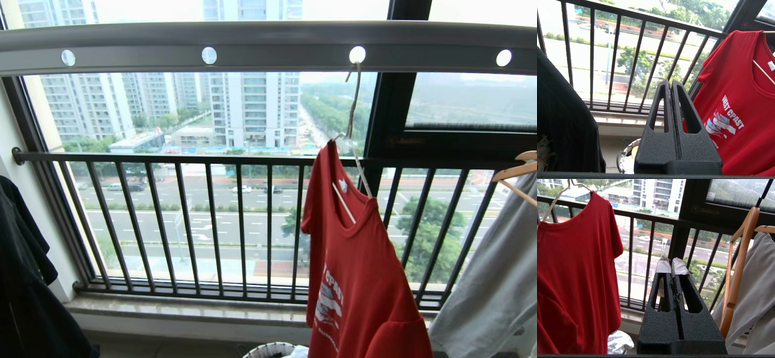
the small white neck tag at (772, 66) distance from viewpoint: 43 centimetres.
the point at (757, 55) camera depth: 47 centimetres.
distance the point at (769, 75) to the point at (712, 66): 18 centimetres.
estimated depth of the point at (714, 78): 57 centimetres.
less depth (the point at (769, 75) vs the point at (712, 66)): The point at (769, 75).
est. distance the point at (757, 55) to the small white neck tag at (772, 66): 6 centimetres.
range to the point at (766, 53): 45 centimetres.
spatial distance the point at (766, 53) to the point at (714, 78): 17 centimetres.
